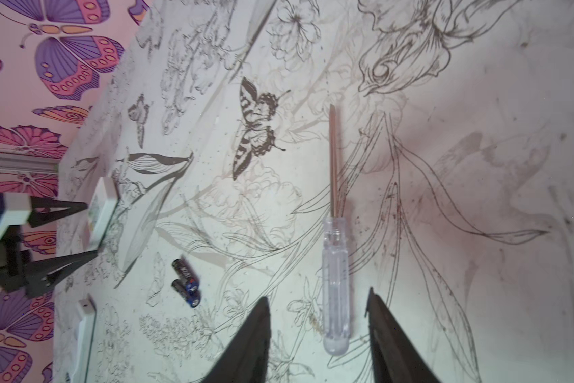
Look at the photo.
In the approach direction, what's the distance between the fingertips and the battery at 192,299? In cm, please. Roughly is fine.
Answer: Estimated 9 cm.
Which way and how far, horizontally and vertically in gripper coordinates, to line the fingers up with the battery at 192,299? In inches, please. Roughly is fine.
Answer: It's 5 in left and 4 in down.
